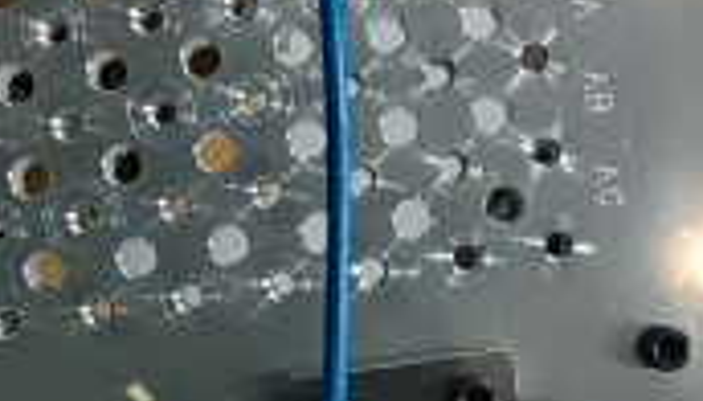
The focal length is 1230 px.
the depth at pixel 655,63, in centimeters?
The depth is 26.5cm.
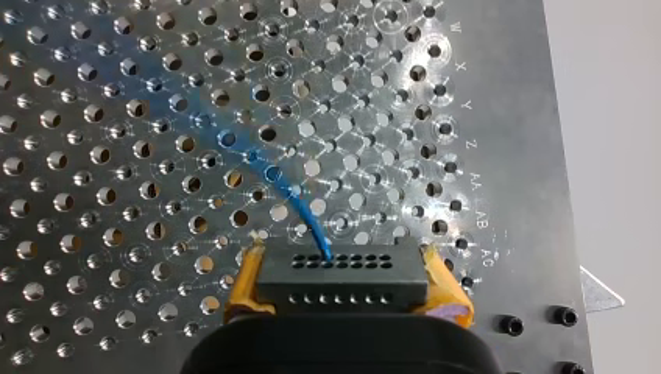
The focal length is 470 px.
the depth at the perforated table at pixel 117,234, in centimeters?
The depth is 22.7cm.
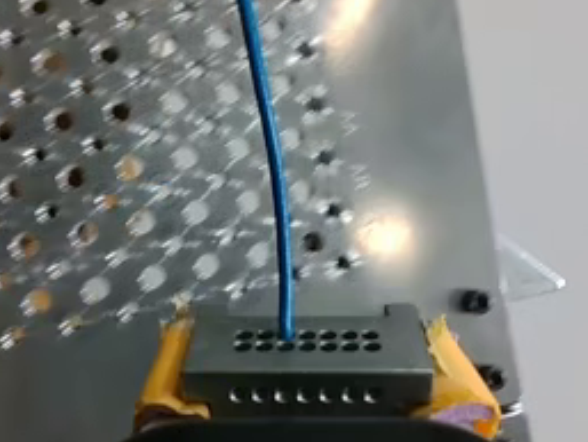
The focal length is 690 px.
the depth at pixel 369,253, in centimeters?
The depth is 26.1cm.
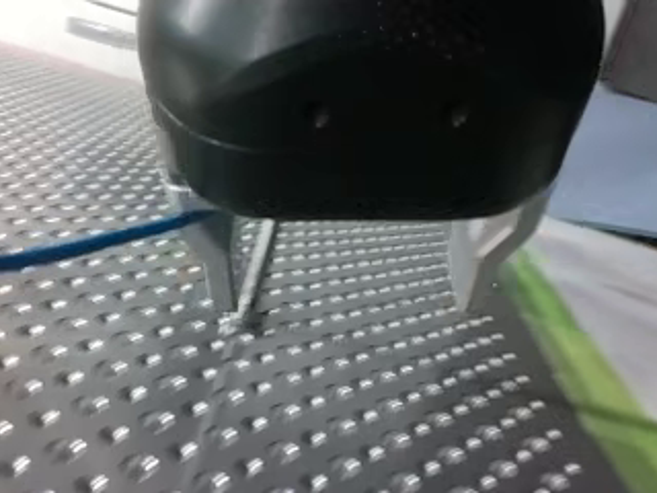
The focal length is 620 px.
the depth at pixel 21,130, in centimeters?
The depth is 39.8cm.
